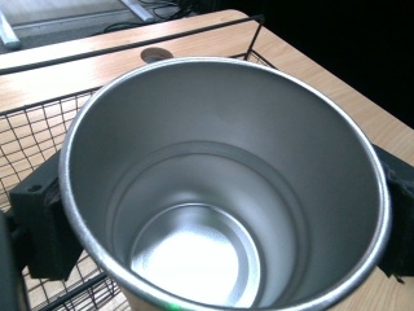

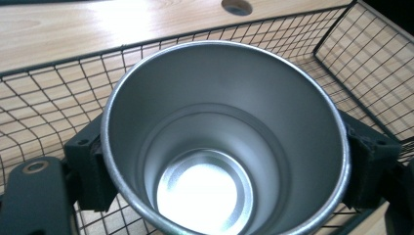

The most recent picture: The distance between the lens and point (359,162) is 6.9 centimeters.
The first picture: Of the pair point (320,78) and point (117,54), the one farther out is point (320,78).
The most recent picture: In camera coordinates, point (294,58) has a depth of 27.9 centimeters.
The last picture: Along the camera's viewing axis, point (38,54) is 22.2 centimeters out.
